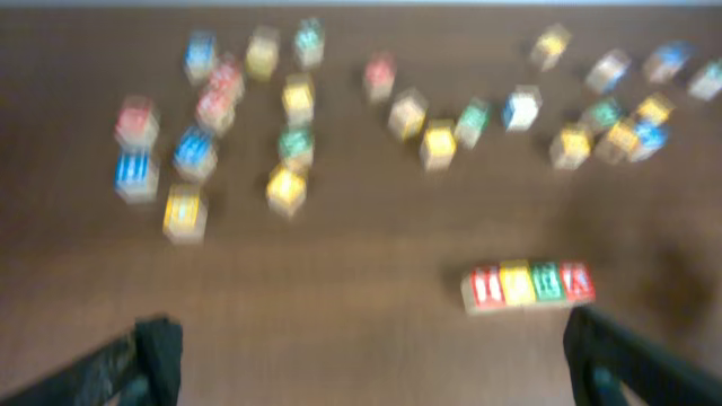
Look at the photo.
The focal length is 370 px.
Question: How much distance separates the camera from the spot at (639, 34)?
1) 0.069m
2) 0.295m
3) 0.610m
4) 0.143m
Answer: 3)

Question: Can you tell me which is farther away, the spot at (346, 129) or the spot at (481, 294)?
1) the spot at (346, 129)
2) the spot at (481, 294)
Answer: 1)

Question: The spot at (105, 235) is how far from the camera?
1) 0.376m
2) 0.615m
Answer: 1)

Question: Between the spot at (375, 263) and the spot at (105, 235), what's the distance?
1) 1.181m
2) 0.576m
3) 0.281m
Answer: 3)

Question: From where this photo was taken, how far away is the spot at (165, 290)?
1) 0.355m
2) 0.222m
Answer: 1)

Question: Give the 3D distance separating the spot at (322, 280) and the spot at (346, 129).
1) 0.101m
2) 0.197m
Answer: 2)

Question: depth of the spot at (322, 280)
1) 0.372m
2) 1.501m
3) 0.748m
Answer: 1)

Question: Can you tell how far the spot at (375, 263) is from the camera?
1) 0.385m
2) 0.706m
3) 0.210m
4) 1.295m
Answer: 1)

